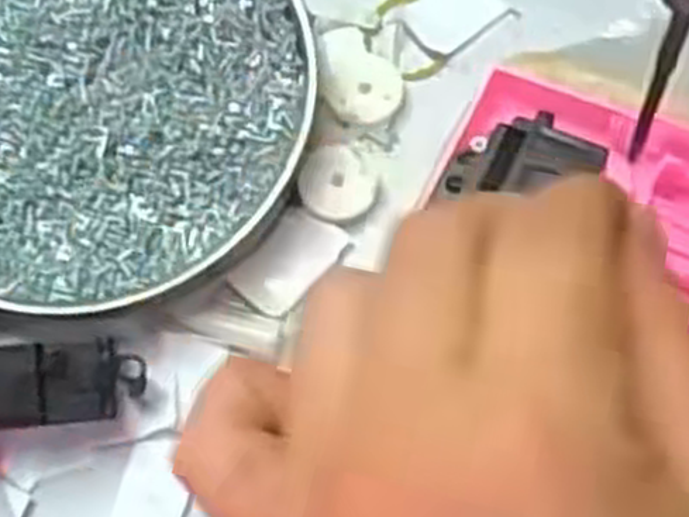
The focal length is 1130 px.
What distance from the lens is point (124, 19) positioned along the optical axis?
0.35m

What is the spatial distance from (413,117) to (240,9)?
6.2cm

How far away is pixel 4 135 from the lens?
34.5 centimetres

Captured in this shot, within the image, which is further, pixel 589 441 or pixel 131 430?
pixel 131 430

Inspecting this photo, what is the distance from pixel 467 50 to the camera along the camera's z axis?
34.7cm

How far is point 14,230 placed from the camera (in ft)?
1.10

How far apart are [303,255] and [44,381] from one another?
3.21 inches

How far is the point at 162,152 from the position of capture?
1.112 ft

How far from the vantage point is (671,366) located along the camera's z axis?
0.20 meters

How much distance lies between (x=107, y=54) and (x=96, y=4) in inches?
0.67

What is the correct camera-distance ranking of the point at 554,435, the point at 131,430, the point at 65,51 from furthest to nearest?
1. the point at 65,51
2. the point at 131,430
3. the point at 554,435

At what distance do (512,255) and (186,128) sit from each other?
6.85 inches

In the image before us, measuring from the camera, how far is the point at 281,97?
1.103ft

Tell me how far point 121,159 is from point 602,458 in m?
0.21

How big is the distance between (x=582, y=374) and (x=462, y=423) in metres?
0.02

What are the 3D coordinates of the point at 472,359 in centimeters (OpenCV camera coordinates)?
(2.0, 1.6, 17.9)

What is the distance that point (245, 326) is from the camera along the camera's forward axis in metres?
0.32

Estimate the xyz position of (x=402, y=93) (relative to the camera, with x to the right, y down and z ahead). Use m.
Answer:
(0.018, -0.050, 0.342)

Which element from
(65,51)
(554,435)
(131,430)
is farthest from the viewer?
(65,51)

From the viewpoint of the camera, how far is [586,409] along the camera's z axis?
6.69 inches

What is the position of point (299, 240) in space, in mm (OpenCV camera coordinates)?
(-13, -5, 330)

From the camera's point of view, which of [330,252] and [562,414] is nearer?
[562,414]

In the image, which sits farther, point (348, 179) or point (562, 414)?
point (348, 179)
